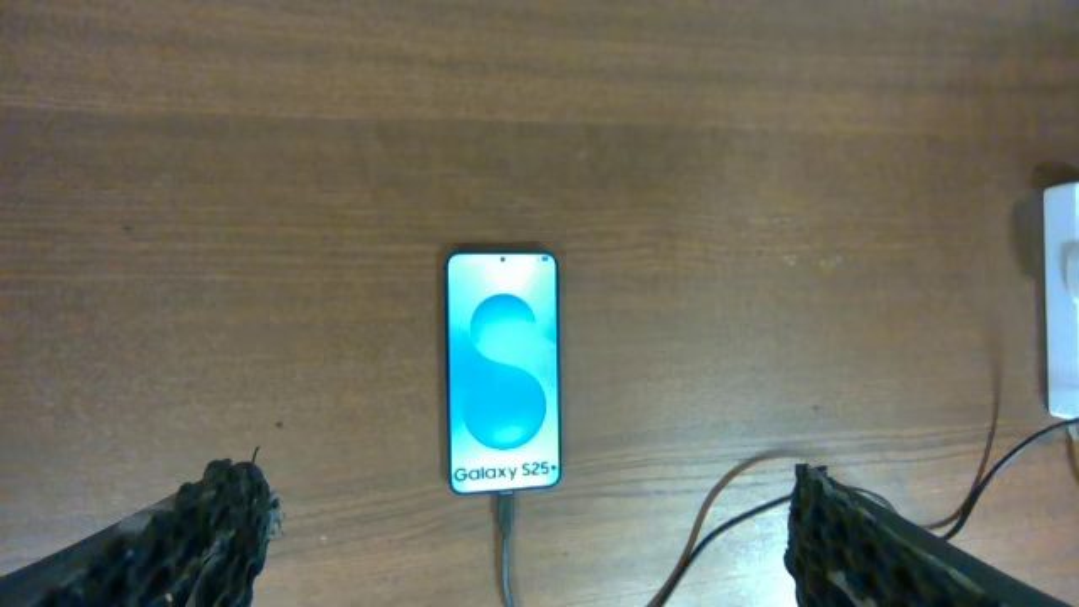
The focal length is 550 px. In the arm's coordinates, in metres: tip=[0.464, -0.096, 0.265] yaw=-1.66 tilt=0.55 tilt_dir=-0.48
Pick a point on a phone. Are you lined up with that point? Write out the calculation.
Phone: at (503, 390)
Where the gripper would land: (442, 374)
Error right in the image ≈ 0.039 m
Error up in the image ≈ -0.010 m
Image right, in the arm's axes = (cos(yaw), sin(yaw)) = (cos(-1.66), sin(-1.66)) = (-0.089, -0.996)
Image up, in the arm's axes = (-sin(yaw), cos(yaw)) = (0.996, -0.089)
Move = error right * image right + error up * image up = 0.039 * (-0.089, -0.996) + (-0.010) * (0.996, -0.089) = (-0.013, -0.038) m
Target = tip + move = (0.464, -0.096) + (-0.013, -0.038) = (0.451, -0.134) m
Length of the move = sqrt((-0.013)^2 + (-0.038)^2) = 0.040 m
Lined up (within 0.02 m)? 0.040 >= 0.02, so no
